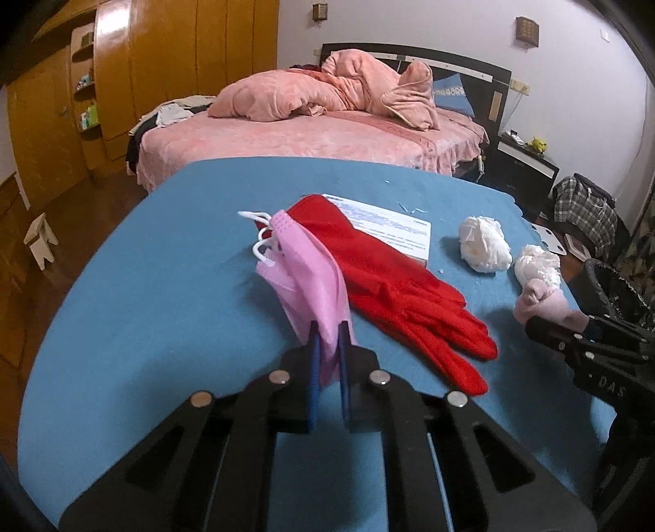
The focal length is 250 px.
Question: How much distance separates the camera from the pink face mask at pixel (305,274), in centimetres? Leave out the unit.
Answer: 11.6

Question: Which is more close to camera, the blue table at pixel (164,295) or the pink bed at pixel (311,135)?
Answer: blue table

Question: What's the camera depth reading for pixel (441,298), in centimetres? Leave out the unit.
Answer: 16.6

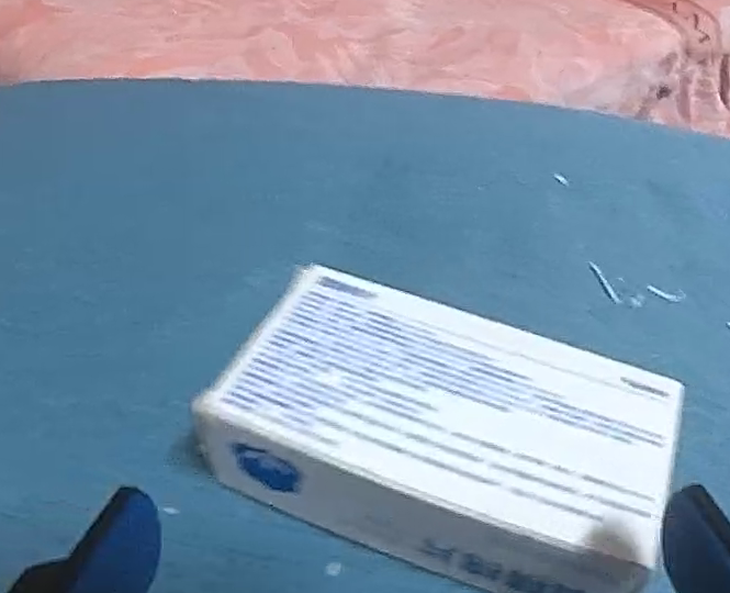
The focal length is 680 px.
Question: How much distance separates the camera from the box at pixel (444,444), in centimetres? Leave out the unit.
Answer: 14.1

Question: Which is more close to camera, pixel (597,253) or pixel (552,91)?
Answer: pixel (597,253)

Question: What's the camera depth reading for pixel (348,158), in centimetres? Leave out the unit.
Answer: 29.1

